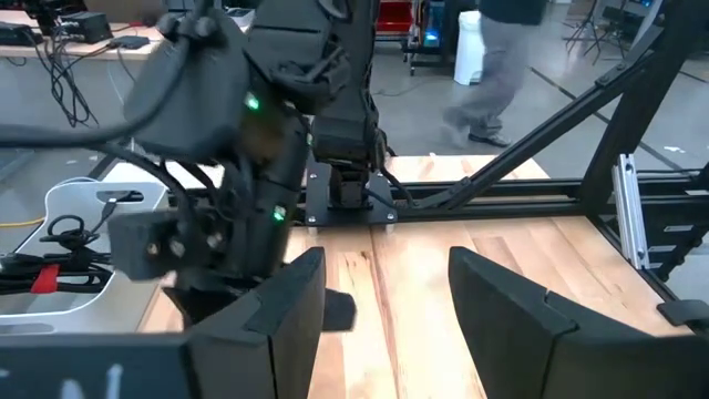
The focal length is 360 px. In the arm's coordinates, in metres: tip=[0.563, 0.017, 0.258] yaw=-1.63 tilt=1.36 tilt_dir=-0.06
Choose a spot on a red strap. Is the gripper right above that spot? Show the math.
Red strap: at (45, 283)
Going straight down, the gripper lands: below the image
Error right in the image ~ -0.323 m
Error up in the image ~ 0.176 m
Image right, in the arm's axes = (cos(yaw), sin(yaw)) = (cos(-1.63), sin(-1.63)) = (-0.059, -0.998)
Image up, in the arm's axes = (-sin(yaw), cos(yaw)) = (0.998, -0.059)
Move = error right * image right + error up * image up = -0.323 * (-0.059, -0.998) + 0.176 * (0.998, -0.059) = (0.195, 0.312) m
New position = tip + move = (0.563, 0.017) + (0.195, 0.312) = (0.758, 0.329) m
Length of the move = sqrt(0.195**2 + 0.312**2) = 0.368 m
Lined up (within 0.02 m)? 0.368 >= 0.02, so no
